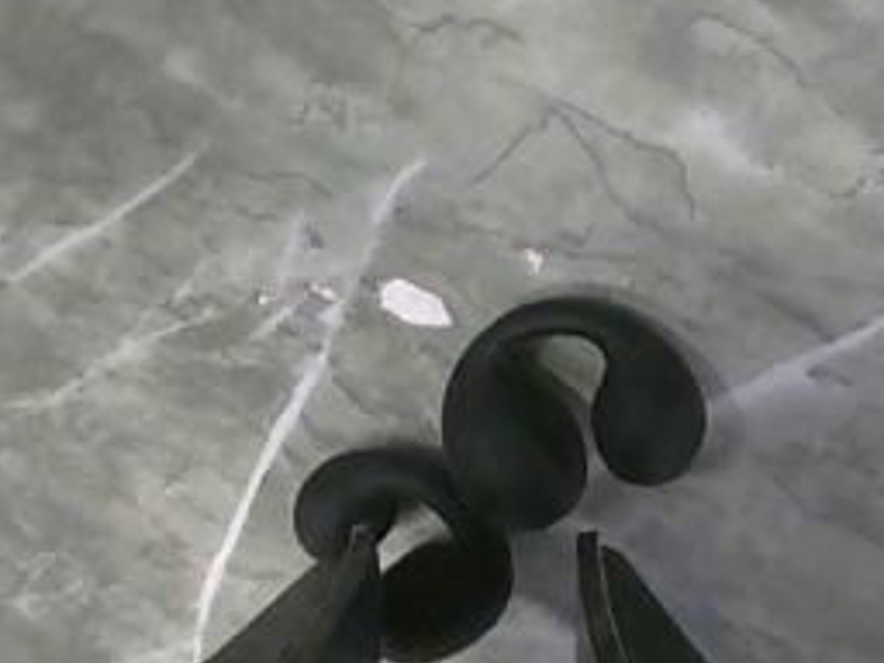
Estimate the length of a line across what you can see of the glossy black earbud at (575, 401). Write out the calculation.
Real span ≈ 2.8 cm
Endpoints: (443, 449), (686, 361)
Span in pixels = sqrt((686 - 443)^2 + (449 - 361)^2) = 258 px
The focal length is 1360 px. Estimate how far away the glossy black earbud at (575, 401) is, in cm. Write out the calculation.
Distance from the camera = focal length * real span / span in pixels = 1360 * 2.8 / 258 = 14.8 cm
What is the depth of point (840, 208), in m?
0.13
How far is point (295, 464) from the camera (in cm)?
16.5
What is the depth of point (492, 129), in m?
0.14
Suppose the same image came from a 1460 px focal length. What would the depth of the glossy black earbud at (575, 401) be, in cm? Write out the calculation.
Distance from the camera = focal length * real span / span in pixels = 1460 * 2.8 / 258 = 15.8 cm
